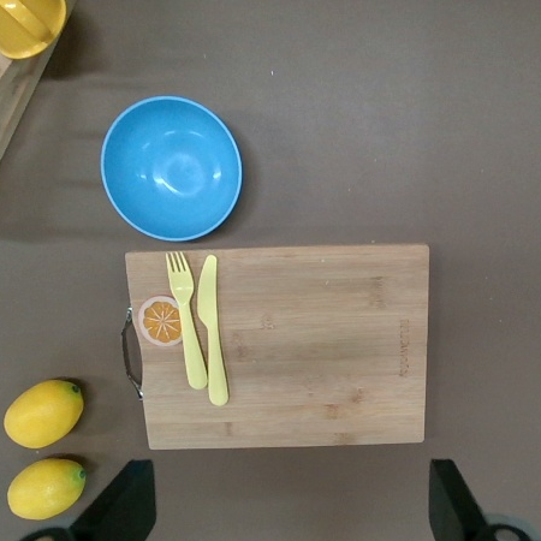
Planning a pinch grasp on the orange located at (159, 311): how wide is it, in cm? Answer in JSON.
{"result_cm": 4.7}
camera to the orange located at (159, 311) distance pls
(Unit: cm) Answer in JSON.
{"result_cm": 51.0}
